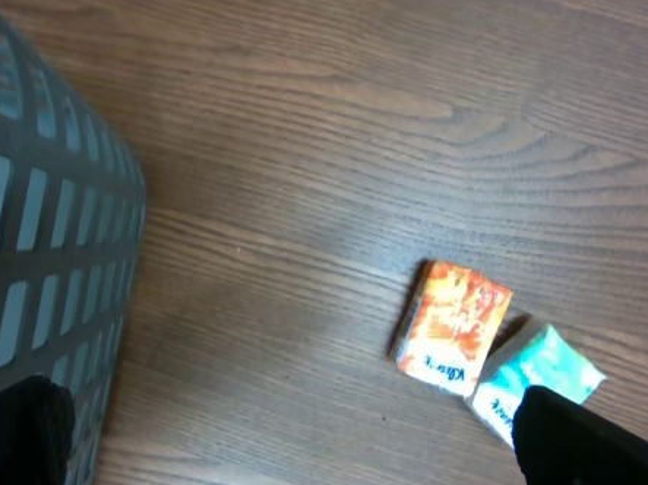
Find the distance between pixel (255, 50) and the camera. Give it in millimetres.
Roughly 330 mm

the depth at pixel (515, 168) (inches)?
Roughly 13.4 in

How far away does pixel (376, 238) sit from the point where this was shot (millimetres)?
Roughly 334 mm

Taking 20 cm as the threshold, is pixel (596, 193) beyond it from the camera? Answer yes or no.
Yes

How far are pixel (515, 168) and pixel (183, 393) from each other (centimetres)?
Roughly 28.1 cm

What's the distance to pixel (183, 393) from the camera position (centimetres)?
Roughly 32.9 cm

